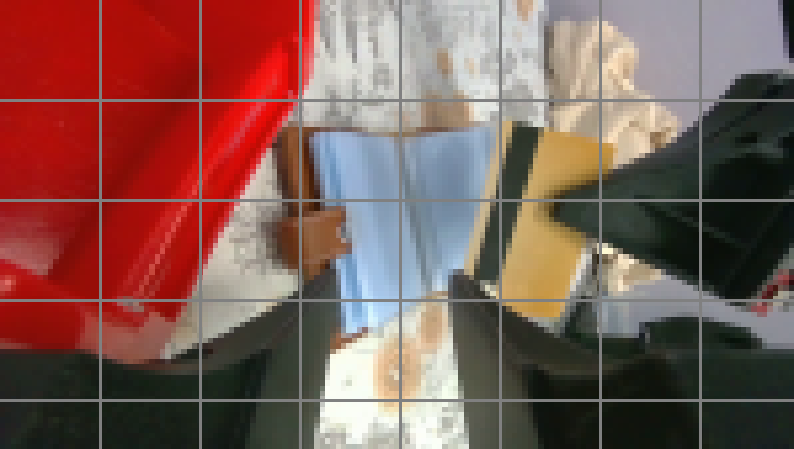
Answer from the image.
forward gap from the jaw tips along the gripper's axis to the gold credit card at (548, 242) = 0.028 meters.
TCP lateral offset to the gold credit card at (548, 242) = Right by 0.068 meters.
